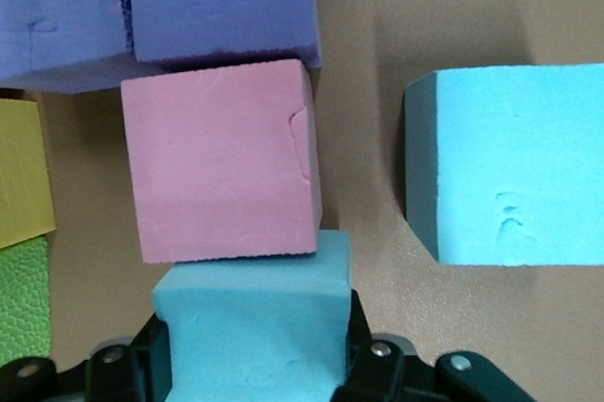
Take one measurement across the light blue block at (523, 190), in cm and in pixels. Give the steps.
Actual size ≈ 6.1 cm
Opposite edges: (522, 66), (524, 263)
Size in the image = sqrt((524 - 522)^2 + (263 - 66)^2) = 197 px
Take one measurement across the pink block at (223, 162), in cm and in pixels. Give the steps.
Actual size ≈ 6.1 cm
Opposite edges: (214, 68), (233, 256)
Size in the image = sqrt((233 - 214)^2 + (256 - 68)^2) = 189 px
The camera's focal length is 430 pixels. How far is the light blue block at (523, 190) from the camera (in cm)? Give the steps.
Depth = focal length * actual size / size in the image = 430 * 6.1 / 197 = 13.3 cm
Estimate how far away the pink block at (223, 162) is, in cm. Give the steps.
Depth = focal length * actual size / size in the image = 430 * 6.1 / 189 = 13.9 cm
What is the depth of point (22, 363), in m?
0.10
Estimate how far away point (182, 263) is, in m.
0.14
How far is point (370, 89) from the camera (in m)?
0.19
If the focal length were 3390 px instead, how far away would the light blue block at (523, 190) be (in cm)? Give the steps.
Depth = focal length * actual size / size in the image = 3390 * 6.1 / 197 = 105.0 cm
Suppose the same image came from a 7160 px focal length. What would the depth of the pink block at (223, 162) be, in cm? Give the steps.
Depth = focal length * actual size / size in the image = 7160 * 6.1 / 189 = 231.1 cm
